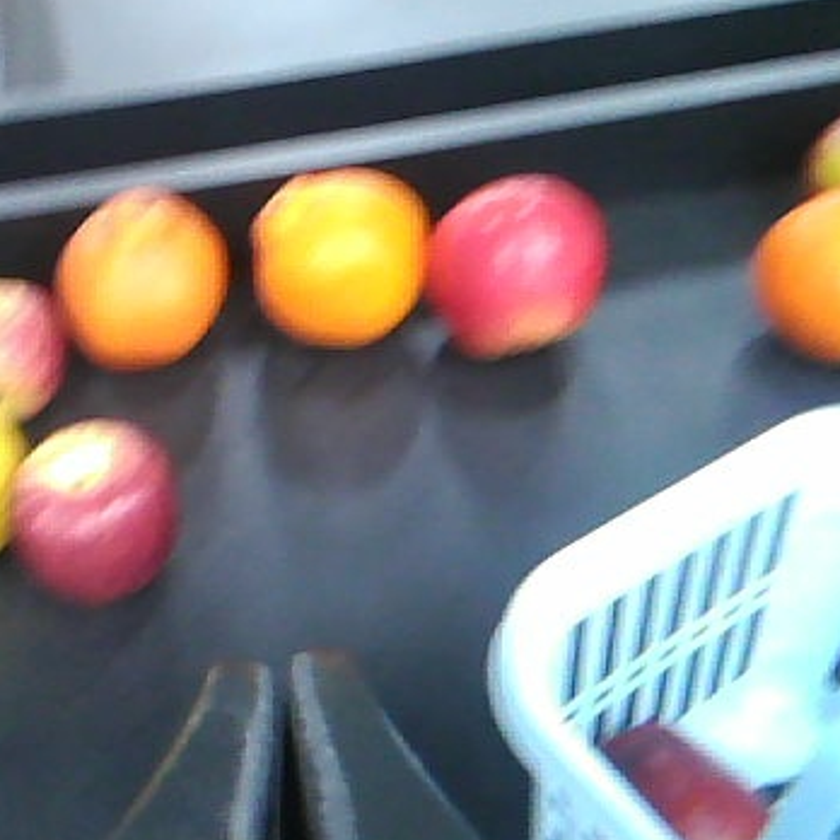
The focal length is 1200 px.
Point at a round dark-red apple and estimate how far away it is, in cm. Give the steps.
Position in the image: (517, 252)
Edges: (428, 266), (607, 266)
Span in the image = 607 - 428 = 179 px
True span ≈ 9.5 cm
Distance from the camera = focal length * true span / span in the image = 1200 * 9.5 / 179 = 63.7 cm
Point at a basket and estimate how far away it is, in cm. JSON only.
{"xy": [833, 602], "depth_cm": 47.2}
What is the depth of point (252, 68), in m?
0.790
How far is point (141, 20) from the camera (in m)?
0.981
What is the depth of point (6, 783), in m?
0.509
